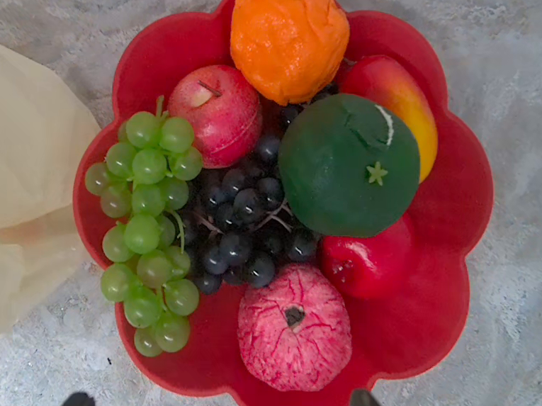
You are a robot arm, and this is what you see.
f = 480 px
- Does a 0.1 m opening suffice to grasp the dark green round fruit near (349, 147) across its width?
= Yes.
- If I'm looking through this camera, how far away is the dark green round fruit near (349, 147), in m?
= 0.241
